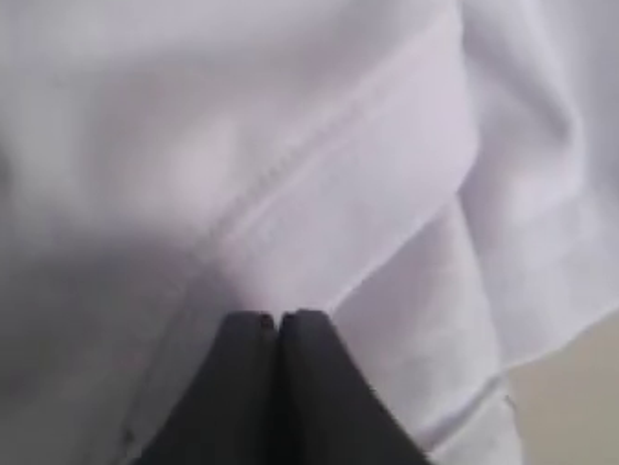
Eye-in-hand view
Operator: What distance is the point at (324, 348) from the camera at? (in centimeters)
Robot: 10.6 cm.
Operator: Find the distance between the point at (149, 458) and the camera. (in centimeters)
Robot: 8.3 cm.
Operator: Does the point at (326, 4) sit beyond the 20 cm mark from the camera?
Robot: No.
Operator: What depth would a depth sensor at the camera report for the point at (614, 340)? (in centimeters)
Robot: 18.5 cm.
Operator: Less than 34 cm from the camera: is that where the point at (566, 377) is?
Robot: Yes.
Operator: Is the point at (590, 116) nearer to the point the photo was taken from than the point at (300, 324)?
Robot: No.
